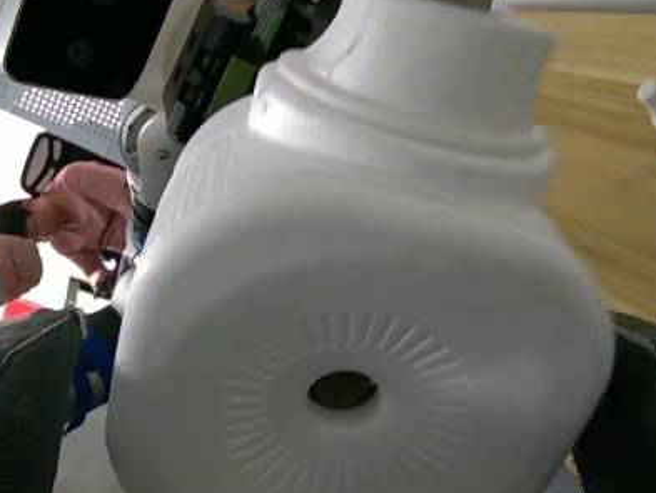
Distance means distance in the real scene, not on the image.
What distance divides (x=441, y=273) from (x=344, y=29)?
0.03 m

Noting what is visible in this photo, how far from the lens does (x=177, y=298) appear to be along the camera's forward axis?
71mm

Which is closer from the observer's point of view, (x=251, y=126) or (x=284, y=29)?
(x=251, y=126)

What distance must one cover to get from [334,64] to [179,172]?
2.7 centimetres

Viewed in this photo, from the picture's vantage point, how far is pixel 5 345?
0.07 meters

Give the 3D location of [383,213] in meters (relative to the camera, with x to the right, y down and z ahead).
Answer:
(0.005, -0.003, 0.066)

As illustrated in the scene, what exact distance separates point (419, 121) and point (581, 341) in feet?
0.10

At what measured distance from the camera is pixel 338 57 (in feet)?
0.24

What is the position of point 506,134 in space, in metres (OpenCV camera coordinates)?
(0.019, -0.012, 0.072)

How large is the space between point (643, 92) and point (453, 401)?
1.112ft

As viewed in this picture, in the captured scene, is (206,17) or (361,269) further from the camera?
(206,17)

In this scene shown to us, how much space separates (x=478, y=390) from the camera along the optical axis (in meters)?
0.08

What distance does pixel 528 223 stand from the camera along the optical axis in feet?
0.23

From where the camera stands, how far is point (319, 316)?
73 millimetres

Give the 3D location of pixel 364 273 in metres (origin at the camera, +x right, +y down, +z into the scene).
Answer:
(0.004, 0.003, 0.069)

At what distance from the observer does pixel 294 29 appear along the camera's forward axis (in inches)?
7.36

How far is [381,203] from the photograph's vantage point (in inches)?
2.63

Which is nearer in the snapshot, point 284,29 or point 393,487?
point 393,487

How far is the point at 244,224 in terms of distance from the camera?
6.7cm

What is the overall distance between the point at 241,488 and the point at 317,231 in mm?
42
